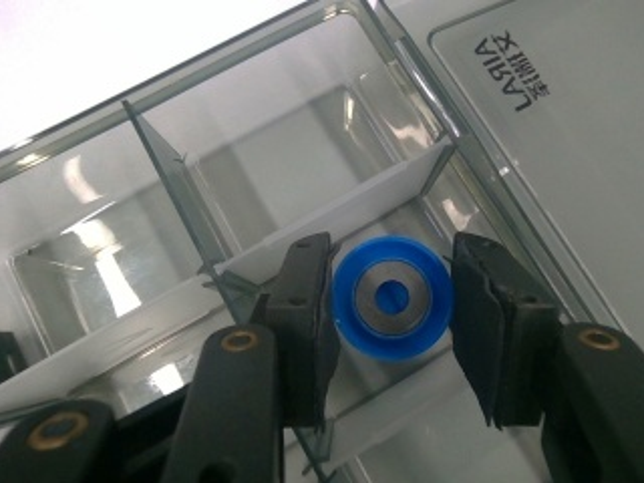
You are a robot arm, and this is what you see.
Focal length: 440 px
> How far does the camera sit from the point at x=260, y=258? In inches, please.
3.7 inches from the camera.
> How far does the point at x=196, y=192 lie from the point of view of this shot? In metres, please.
Approximately 0.145 metres.
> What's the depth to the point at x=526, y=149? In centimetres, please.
About 13.6 centimetres from the camera.
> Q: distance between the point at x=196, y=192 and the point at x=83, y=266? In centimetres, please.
I'd say 4.2 centimetres.
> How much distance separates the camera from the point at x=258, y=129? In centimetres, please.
About 15.0 centimetres.
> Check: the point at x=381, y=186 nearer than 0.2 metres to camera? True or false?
true
